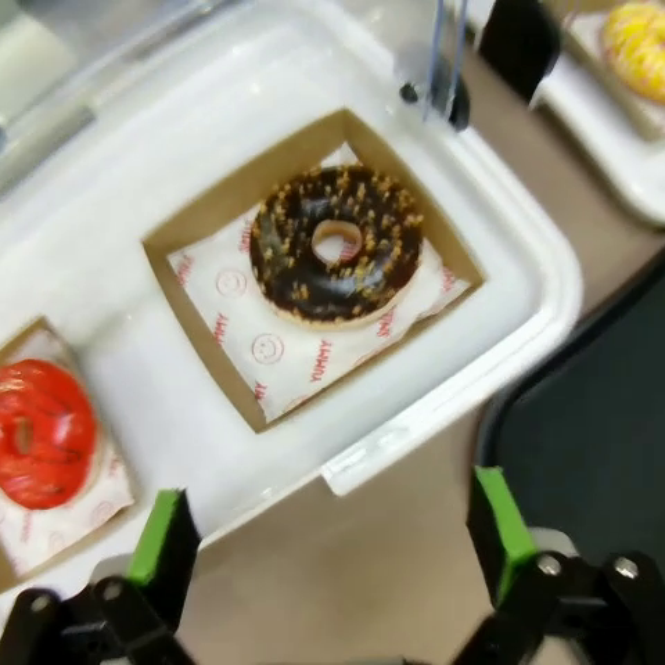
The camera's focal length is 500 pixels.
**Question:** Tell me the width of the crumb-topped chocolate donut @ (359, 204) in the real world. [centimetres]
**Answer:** 9.0 centimetres

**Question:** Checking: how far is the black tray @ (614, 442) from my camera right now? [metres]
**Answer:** 0.248 metres

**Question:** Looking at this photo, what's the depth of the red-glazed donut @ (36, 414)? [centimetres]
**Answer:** 26.3 centimetres

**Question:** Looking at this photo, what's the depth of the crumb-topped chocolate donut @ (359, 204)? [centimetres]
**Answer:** 25.5 centimetres

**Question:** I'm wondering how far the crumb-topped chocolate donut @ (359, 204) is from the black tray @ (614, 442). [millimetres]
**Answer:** 200 millimetres

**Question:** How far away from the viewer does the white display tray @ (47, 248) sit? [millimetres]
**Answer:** 320 millimetres

